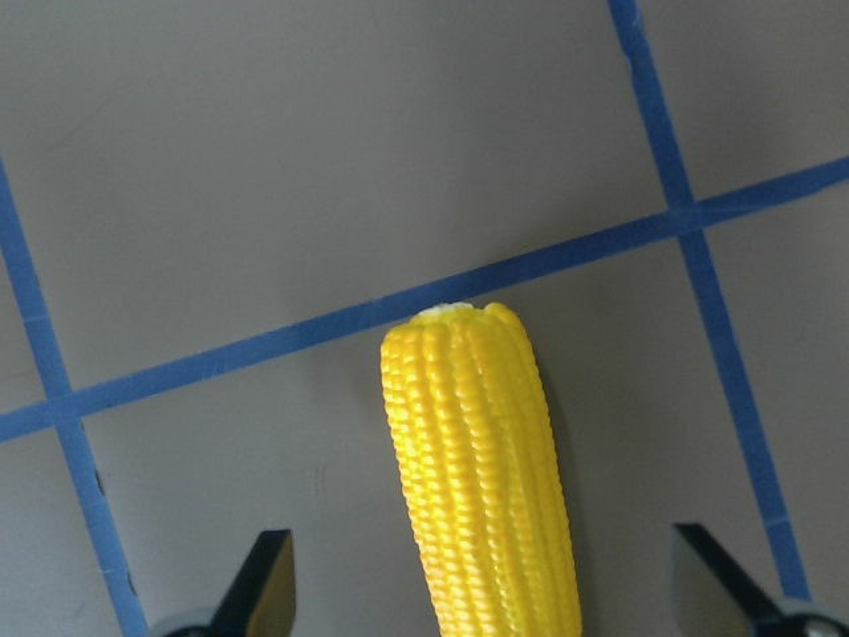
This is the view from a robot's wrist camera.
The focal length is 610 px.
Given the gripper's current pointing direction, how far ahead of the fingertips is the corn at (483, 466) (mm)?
Roughly 26 mm.
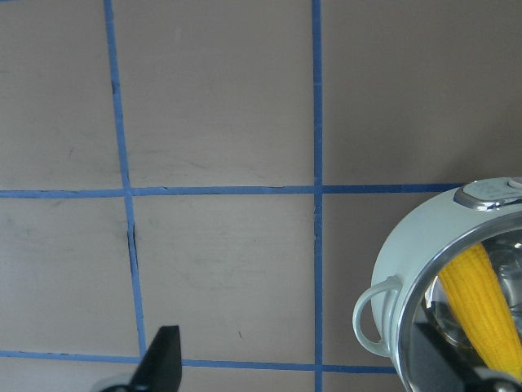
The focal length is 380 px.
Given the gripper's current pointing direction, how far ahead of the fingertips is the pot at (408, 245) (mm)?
Roughly 201 mm.
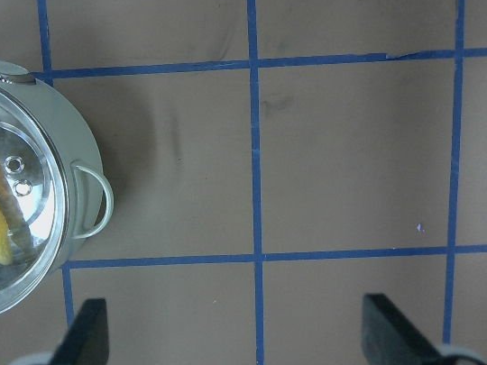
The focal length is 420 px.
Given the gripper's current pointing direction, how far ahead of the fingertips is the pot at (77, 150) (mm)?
Roughly 254 mm.
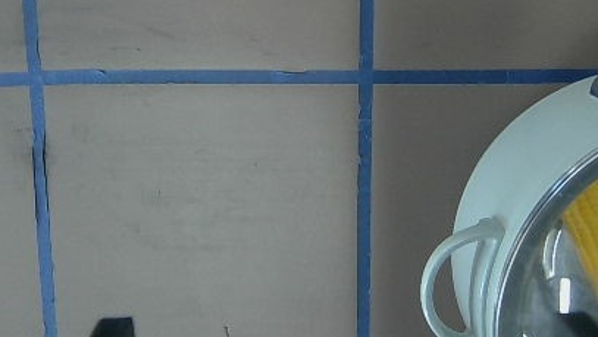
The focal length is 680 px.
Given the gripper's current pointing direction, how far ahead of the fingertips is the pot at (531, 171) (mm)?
Roughly 210 mm.
